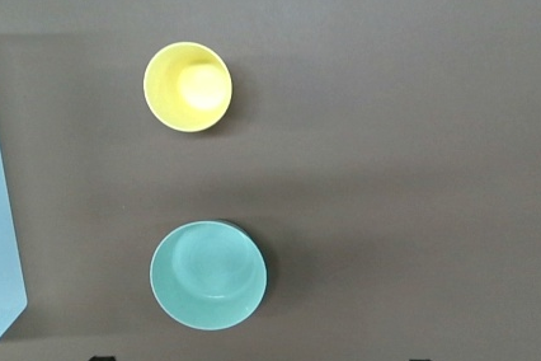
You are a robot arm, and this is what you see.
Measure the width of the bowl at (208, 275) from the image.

roughly 0.124 m

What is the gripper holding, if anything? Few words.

Nothing visible.

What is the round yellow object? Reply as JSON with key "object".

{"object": "cup"}

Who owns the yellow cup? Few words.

Can't tell from the photo.

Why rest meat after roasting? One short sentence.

Resting lets the juices settle so the meat stays moist when sliced.

